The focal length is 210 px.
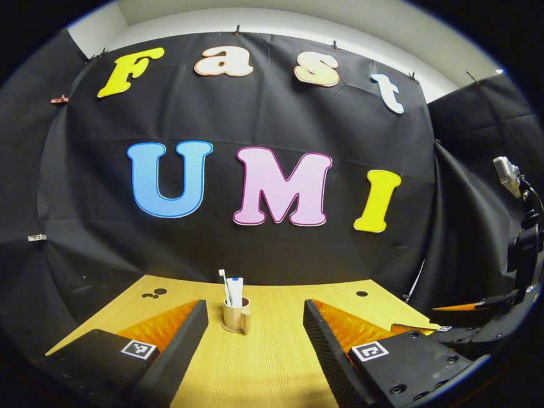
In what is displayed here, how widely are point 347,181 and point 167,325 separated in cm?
79.7

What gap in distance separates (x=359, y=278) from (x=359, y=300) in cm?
18.6

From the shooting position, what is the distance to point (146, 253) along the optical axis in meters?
0.676

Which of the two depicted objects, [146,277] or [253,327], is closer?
[253,327]

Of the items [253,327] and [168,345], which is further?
[253,327]

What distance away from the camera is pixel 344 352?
0.071 m

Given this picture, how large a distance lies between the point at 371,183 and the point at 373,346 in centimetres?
82.8

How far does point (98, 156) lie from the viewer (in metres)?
0.578

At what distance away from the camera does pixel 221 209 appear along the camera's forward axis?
69.8cm

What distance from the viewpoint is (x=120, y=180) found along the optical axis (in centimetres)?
60.4

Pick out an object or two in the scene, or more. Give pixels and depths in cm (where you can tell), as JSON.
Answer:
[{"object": "wooden table", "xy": [258, 373]}, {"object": "tan handled cup", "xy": [236, 317], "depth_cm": 49.3}, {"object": "white toothpaste tube", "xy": [236, 289], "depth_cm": 51.6}]

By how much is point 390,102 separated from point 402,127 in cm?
15.3

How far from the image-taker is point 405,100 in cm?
77.1

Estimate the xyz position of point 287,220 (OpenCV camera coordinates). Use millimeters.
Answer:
(57, 72, 753)

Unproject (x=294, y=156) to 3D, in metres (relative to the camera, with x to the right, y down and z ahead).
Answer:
(0.085, -0.200, 0.719)

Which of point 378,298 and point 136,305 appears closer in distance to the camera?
point 136,305

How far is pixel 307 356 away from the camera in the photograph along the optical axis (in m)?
0.373

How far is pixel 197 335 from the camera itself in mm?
103
